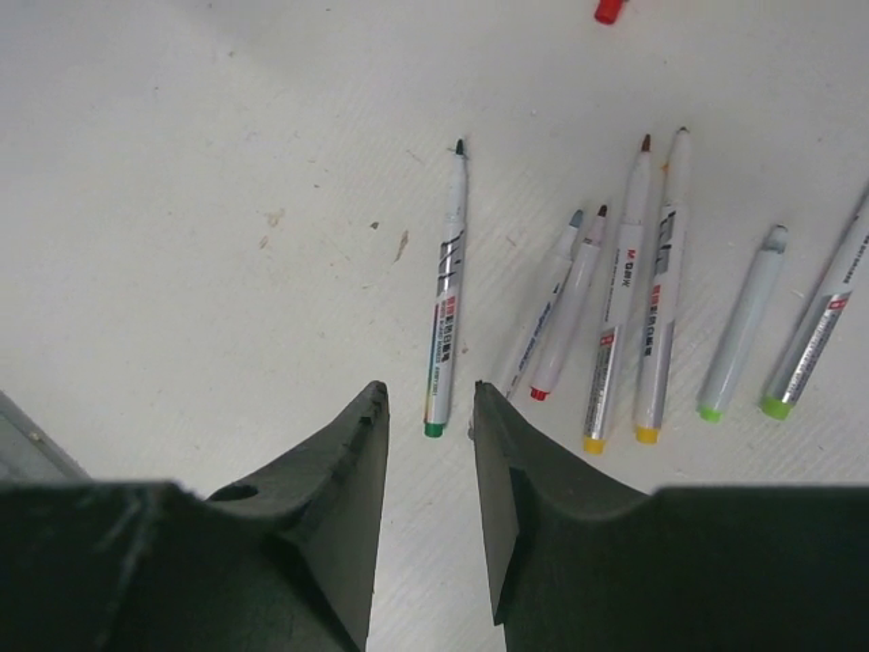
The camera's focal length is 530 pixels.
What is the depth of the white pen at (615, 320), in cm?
22.3
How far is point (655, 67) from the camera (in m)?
0.210
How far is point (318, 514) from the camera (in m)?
0.062
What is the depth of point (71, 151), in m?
0.287
